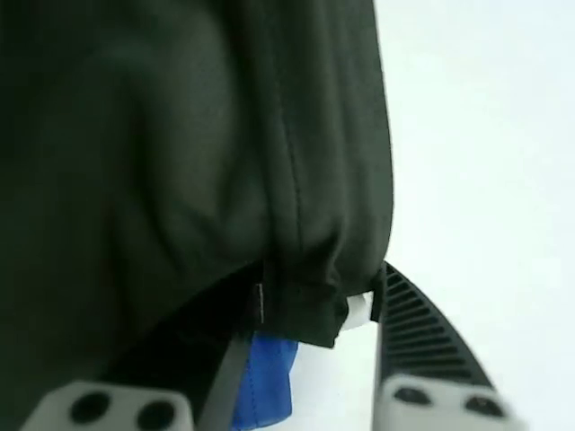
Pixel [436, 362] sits 8.7 cm from the camera.
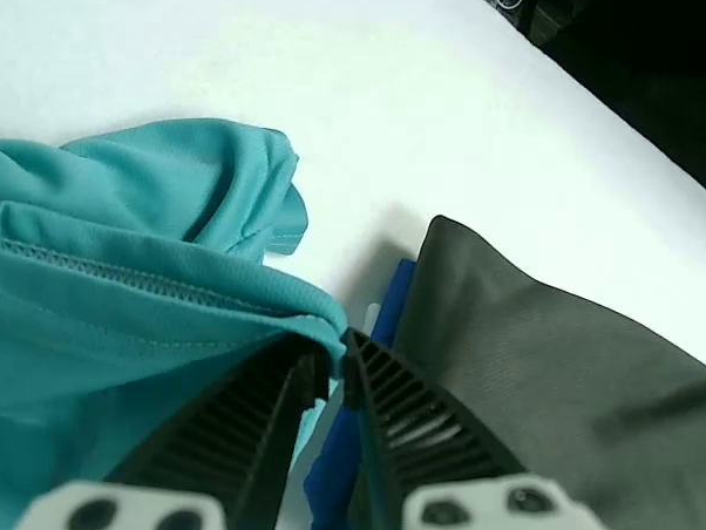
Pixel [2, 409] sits 14.8 cm from the camera.
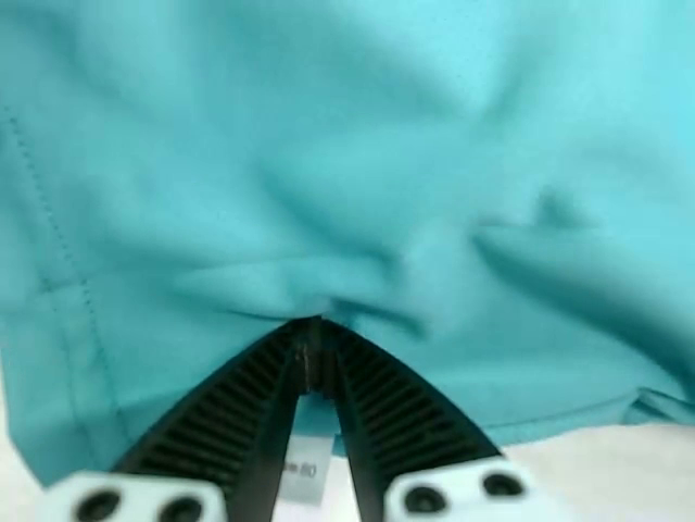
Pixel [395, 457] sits 8.4 cm from the camera.
